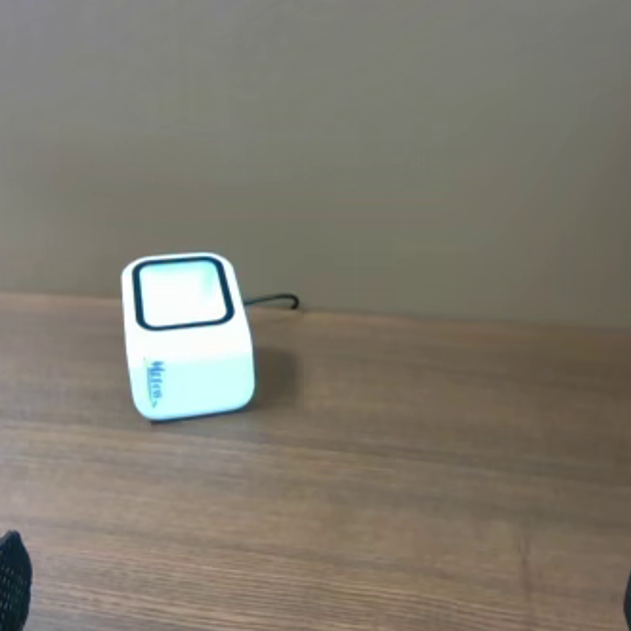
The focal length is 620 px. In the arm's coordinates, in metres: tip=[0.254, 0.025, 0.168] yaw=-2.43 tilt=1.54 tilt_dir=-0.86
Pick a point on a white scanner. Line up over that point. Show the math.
White scanner: at (188, 335)
Spot straight below the gripper: below the picture
Offset right in the picture ≈ -0.099 m
Offset up in the picture ≈ 0.335 m
Picture right, in the arm's axes = (cos(yaw), sin(yaw)) = (cos(-2.43), sin(-2.43)) = (-0.757, -0.653)
Picture up, in the arm's axes = (-sin(yaw), cos(yaw)) = (0.653, -0.757)
Move = offset right × picture right + offset up × picture up = -0.099 × (-0.757, -0.653) + 0.335 × (0.653, -0.757) = (0.294, -0.189) m
New position = tip + move = (0.254, 0.025) + (0.294, -0.189) = (0.548, -0.164) m
Length of the move = √(0.294² + (-0.189)²) = 0.350 m
Lined up before the move (within 0.02 m)? 0.350 ≥ 0.02, so no
